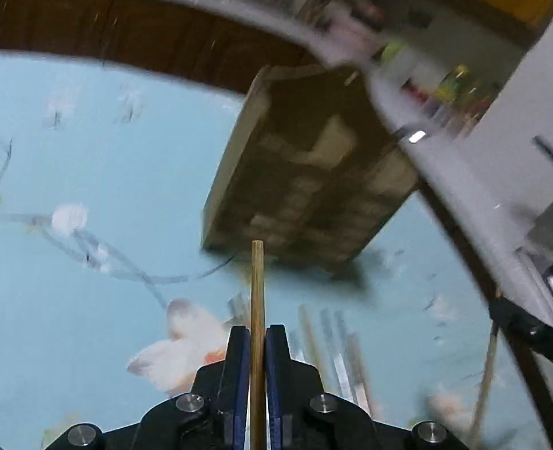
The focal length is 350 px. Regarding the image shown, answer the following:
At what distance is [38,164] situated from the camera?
0.264 m

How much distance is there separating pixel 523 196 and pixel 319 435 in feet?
2.911

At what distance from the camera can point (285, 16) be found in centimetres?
132.1

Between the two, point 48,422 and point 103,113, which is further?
point 103,113

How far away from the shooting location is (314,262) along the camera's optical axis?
319 mm

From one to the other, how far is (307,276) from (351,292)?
5.0 centimetres

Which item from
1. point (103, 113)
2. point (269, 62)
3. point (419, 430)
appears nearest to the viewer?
point (419, 430)

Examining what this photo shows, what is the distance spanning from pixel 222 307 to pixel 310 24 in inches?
57.88

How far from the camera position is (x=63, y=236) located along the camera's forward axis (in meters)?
0.230

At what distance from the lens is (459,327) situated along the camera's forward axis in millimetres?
390

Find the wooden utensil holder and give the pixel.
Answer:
(305, 174)

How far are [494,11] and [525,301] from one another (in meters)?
0.873

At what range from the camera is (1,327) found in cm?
16.1

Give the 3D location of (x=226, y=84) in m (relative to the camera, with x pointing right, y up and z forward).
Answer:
(-0.163, 0.478, 1.126)

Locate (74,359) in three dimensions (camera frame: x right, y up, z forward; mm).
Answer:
(-121, -80, 175)

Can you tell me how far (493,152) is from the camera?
0.801 metres

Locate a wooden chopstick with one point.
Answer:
[258, 283]

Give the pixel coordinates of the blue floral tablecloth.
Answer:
(42, 271)

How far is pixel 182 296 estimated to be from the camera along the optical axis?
24.7 cm

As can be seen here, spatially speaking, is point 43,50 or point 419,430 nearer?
point 419,430
